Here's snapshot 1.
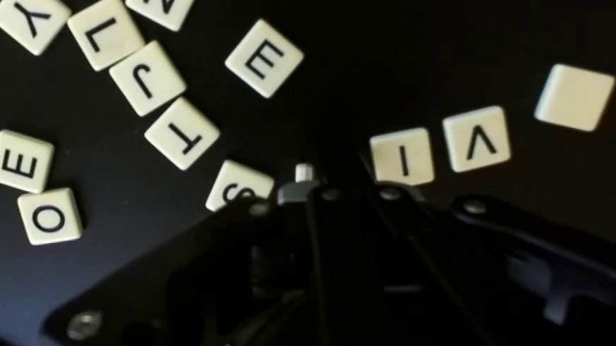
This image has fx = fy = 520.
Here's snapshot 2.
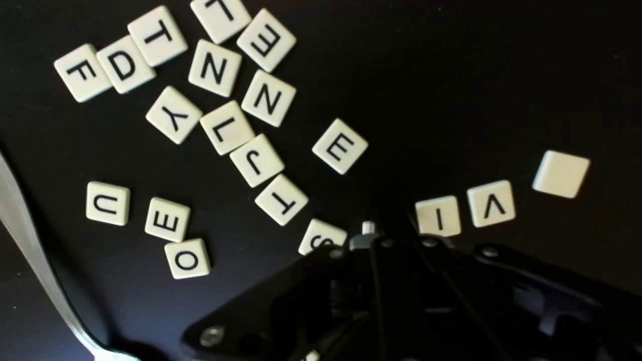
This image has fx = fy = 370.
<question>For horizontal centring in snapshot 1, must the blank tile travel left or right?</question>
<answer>left</answer>
